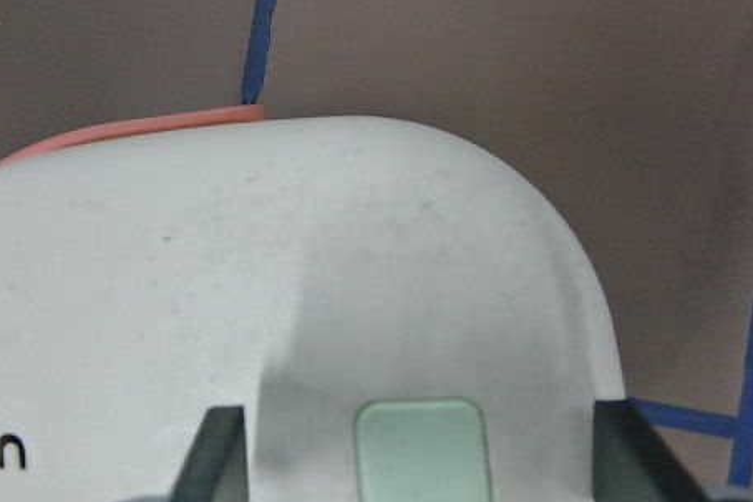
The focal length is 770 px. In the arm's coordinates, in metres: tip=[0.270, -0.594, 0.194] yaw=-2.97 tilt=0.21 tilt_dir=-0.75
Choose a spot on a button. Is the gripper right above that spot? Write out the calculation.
Button: pixel (423, 473)
Where the gripper would land: (421, 427)
Gap right in the picture ≈ 0.001 m
Gap up in the picture ≈ -0.009 m
Picture right, in the arm's axes = (cos(yaw), sin(yaw)) = (cos(-2.97), sin(-2.97)) = (-0.985, -0.171)
Picture up, in the arm's axes = (-sin(yaw), cos(yaw)) = (0.171, -0.985)
Move = gap right · picture right + gap up · picture up = 0.001 · (-0.985, -0.171) + (-0.009) · (0.171, -0.985) = (-0.003, 0.009) m
New position = tip + move = (0.270, -0.594) + (-0.003, 0.009) = (0.267, -0.585) m
Distance to move = √((-0.003)² + 0.009²) = 0.009 m
Lined up (within 0.02 m)? 0.009 < 0.02, so yes
